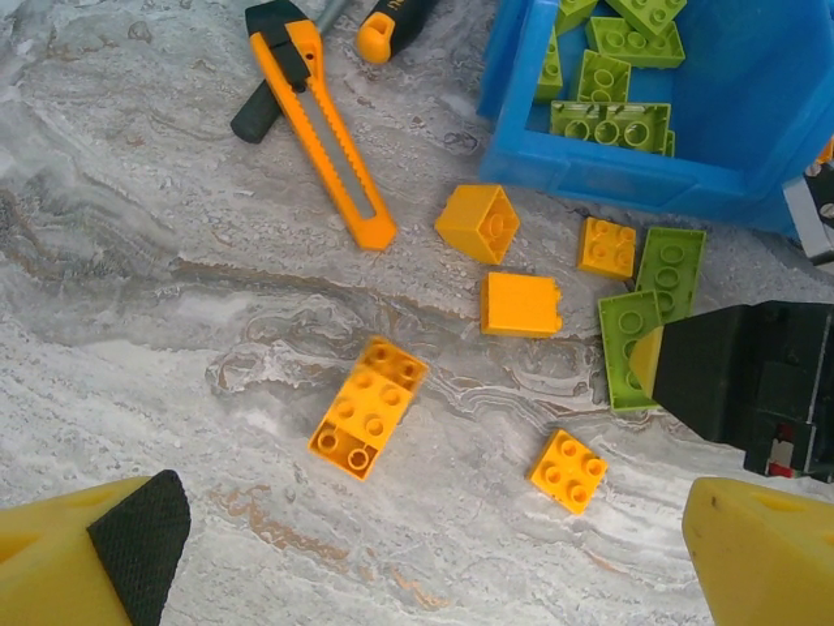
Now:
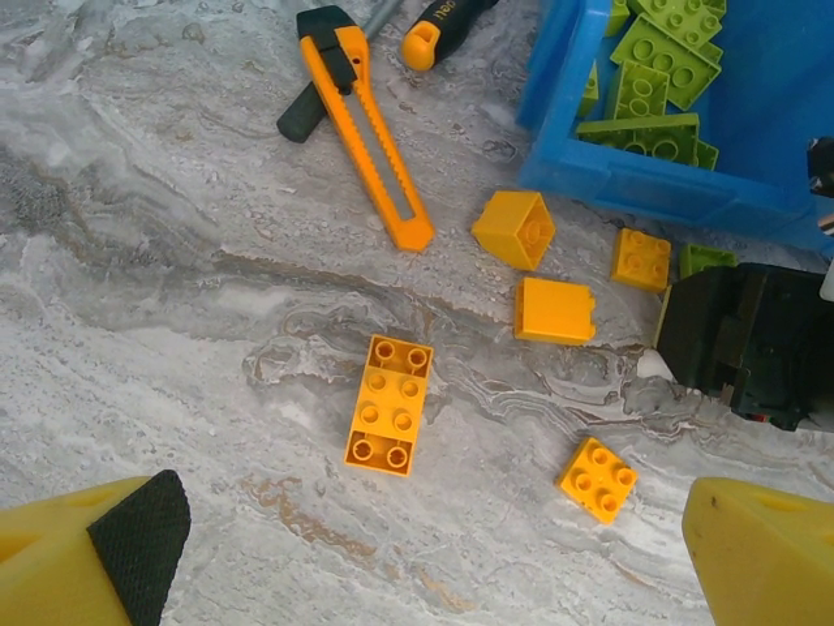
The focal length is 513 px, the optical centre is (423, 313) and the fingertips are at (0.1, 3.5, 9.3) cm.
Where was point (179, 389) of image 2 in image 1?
[141, 402]
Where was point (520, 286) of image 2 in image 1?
[485, 281]
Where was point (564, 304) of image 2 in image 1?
[531, 298]
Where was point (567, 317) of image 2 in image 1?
[534, 311]
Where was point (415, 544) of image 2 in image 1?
[387, 545]
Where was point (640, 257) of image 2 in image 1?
[605, 246]
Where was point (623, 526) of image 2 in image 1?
[594, 515]
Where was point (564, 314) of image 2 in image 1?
[531, 308]
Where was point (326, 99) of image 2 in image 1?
[280, 98]
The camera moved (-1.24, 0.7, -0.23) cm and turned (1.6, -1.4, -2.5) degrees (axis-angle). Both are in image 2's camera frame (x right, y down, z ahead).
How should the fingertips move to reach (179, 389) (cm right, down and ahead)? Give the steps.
In image 1: (141, 402)
Lens distortion: small
Corrected for the turn = (141, 402) rotated by (-1.6, 1.4, 2.5) degrees = (152, 404)
Parallax in x = 152 - 179 = -27 px
Pixels from centre = 152 - 423 = -271 px
Depth = (focal length * move right - pixels from centre * move ahead) / parallax = (513 * (-1.24) - (-271) * (-0.23)) / (-27) = (-636.12 - 62.33) / (-27) = -698.45 / (-27) = 25.9 cm
Right of the camera = (x - centre x) * depth / focal length = (179 - 423) * 25.9 / 513 = -12.3 cm
Down from the camera = (y - centre y) * depth / focal length = (389 - 313) * 25.9 / 513 = 3.8 cm
From the fingertips = (right, down, depth) - fingertips = (-12.3, 3.8, 25.9) - (0.1, 3.5, 9.3) = (-12.4, 0.3, 16.6) cm
Would the fingertips close on that exact spot? no
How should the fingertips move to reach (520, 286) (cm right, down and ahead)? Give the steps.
In image 1: (485, 281)
Lens distortion: small
Corrected for the turn = (485, 281) rotated by (-1.6, 1.4, 2.5) degrees = (499, 298)
Parallax in x = 499 - 520 = -21 px
Pixels from centre = 499 - 423 = 76 px
Depth = (focal length * move right - pixels from centre * move ahead) / parallax = (513 * (-1.24) - 76 * (-0.23)) / (-21) = (-636.12 - (-17.48)) / (-21) = -618.64 / (-21) = 29.5 cm
Right of the camera = (x - centre x) * depth / focal length = (520 - 423) * 29.5 / 513 = 5.6 cm
Down from the camera = (y - centre y) * depth / focal length = (286 - 313) * 29.5 / 513 = -1.6 cm
From the fingertips = (right, down, depth) - fingertips = (5.6, -1.6, 29.5) - (0.1, 3.5, 9.3) = (5.5, -5.1, 20.2) cm
Would the fingertips close on that exact spot? no
